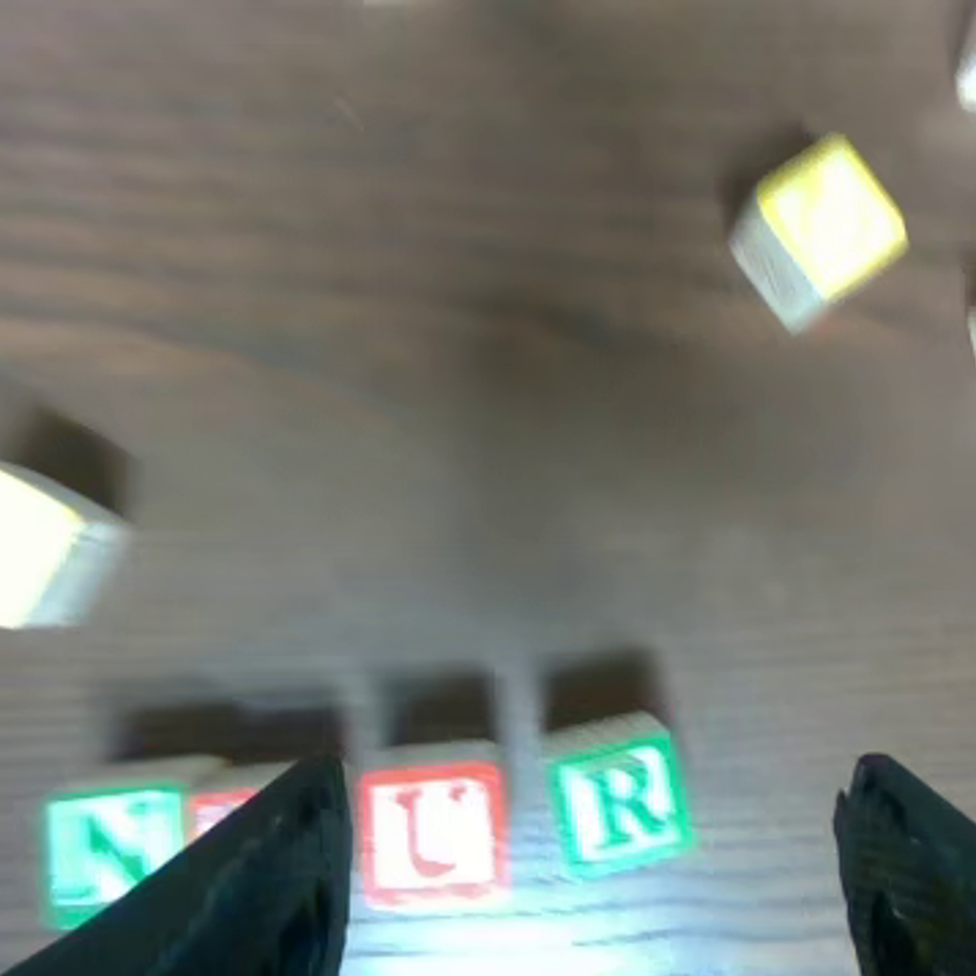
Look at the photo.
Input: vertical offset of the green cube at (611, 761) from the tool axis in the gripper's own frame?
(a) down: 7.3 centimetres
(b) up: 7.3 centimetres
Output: (a) down: 7.3 centimetres
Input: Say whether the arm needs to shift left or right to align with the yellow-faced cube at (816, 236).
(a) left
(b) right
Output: (b) right
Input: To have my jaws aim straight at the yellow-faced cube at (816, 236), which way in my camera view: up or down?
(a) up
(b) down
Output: (a) up
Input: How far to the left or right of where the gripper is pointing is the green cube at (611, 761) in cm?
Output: right: 0.6 centimetres
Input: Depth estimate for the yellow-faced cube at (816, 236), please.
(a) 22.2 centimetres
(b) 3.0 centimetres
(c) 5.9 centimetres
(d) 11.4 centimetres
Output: (a) 22.2 centimetres
